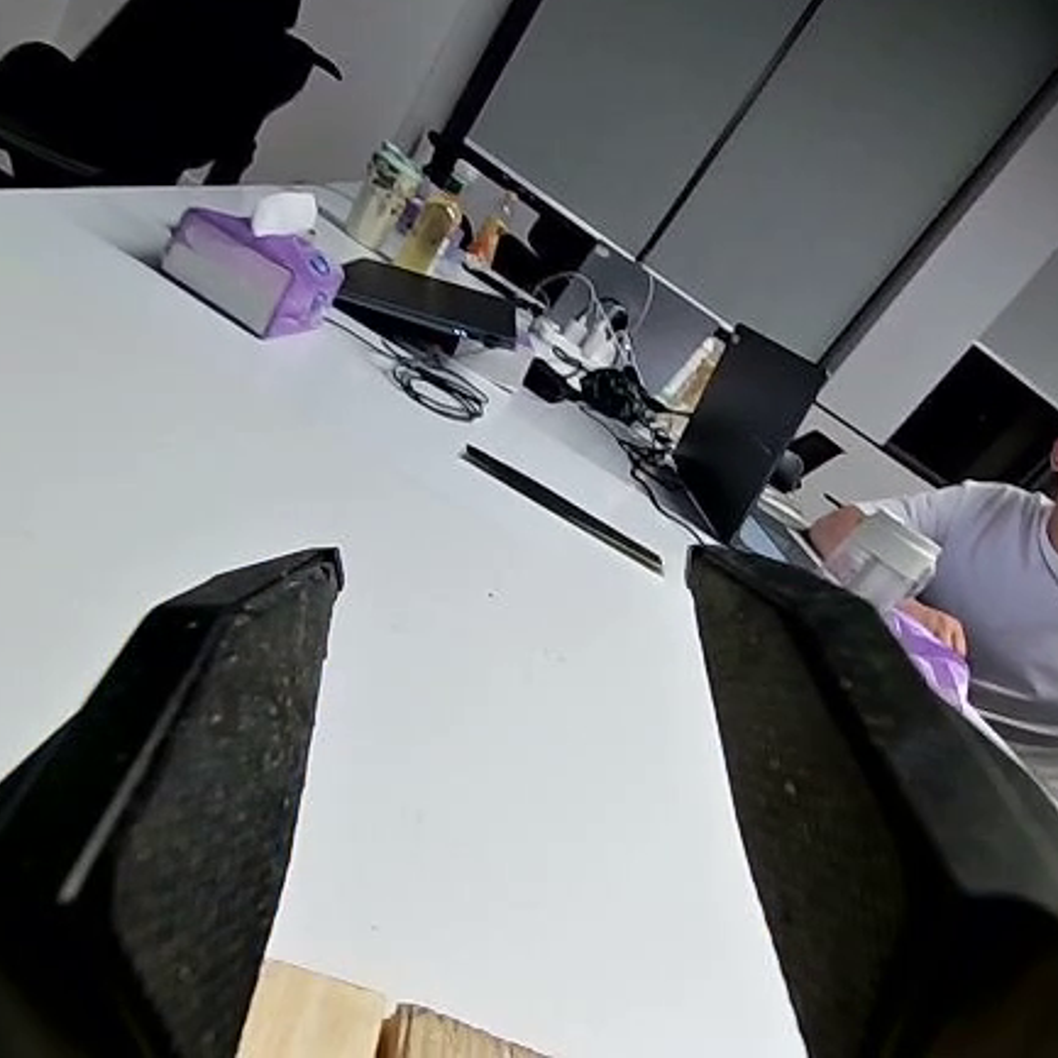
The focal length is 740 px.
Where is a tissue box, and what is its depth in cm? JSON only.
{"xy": [269, 282], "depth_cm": 54.1}
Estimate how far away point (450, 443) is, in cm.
62.2
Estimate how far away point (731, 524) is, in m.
0.905
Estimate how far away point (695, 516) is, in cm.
93.8
